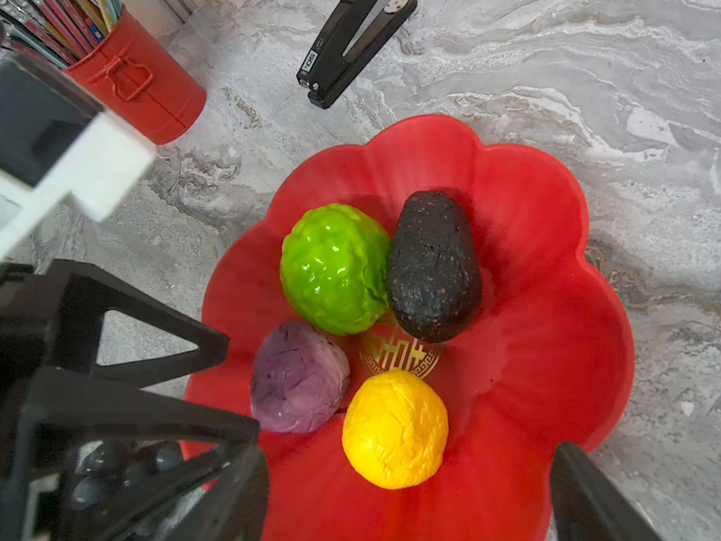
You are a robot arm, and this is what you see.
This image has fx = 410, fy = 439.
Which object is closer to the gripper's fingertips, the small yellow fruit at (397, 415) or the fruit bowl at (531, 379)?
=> small yellow fruit
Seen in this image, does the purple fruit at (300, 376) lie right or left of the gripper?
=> left
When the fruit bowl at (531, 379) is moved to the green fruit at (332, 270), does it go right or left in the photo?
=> left
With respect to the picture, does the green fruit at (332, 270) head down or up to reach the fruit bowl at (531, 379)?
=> down
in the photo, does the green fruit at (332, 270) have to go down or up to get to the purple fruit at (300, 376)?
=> down
